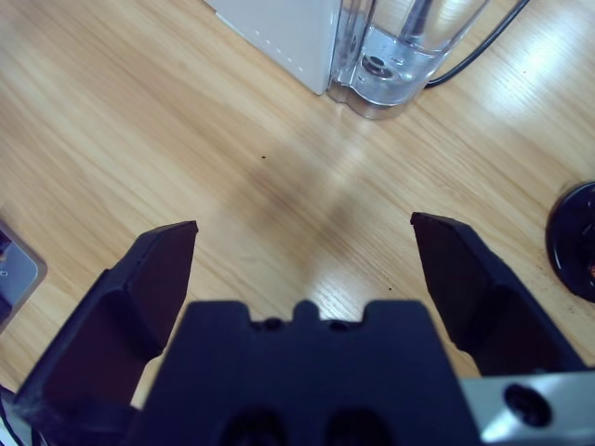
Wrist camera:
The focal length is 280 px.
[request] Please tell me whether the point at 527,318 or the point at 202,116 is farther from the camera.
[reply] the point at 202,116
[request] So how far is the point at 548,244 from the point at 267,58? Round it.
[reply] 0.30 metres
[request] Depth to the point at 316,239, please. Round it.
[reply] 0.24 metres
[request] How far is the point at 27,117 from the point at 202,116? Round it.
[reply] 0.16 metres
